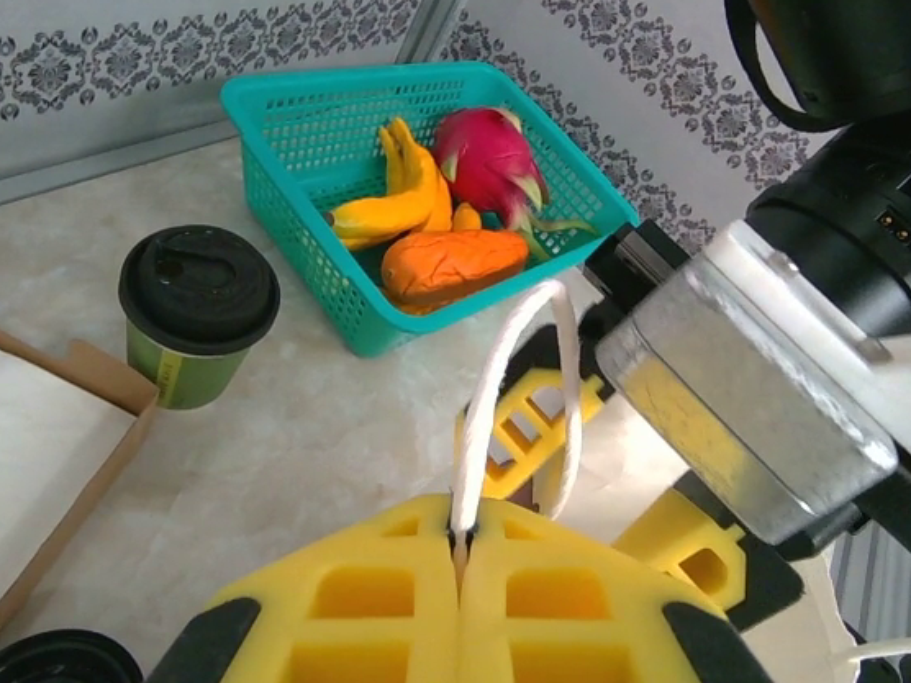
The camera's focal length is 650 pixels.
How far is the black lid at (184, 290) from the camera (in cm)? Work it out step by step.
Physical size ≈ 8.6 cm
Edges: (120, 290), (277, 290)
Size in pixels = 277 - 120 = 157 px
Depth = focal length × physical size / size in pixels = 650 × 8.6 / 157 = 35.6 cm
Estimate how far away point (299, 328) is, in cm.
52.2
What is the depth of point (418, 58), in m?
0.82
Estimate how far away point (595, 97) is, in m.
0.74
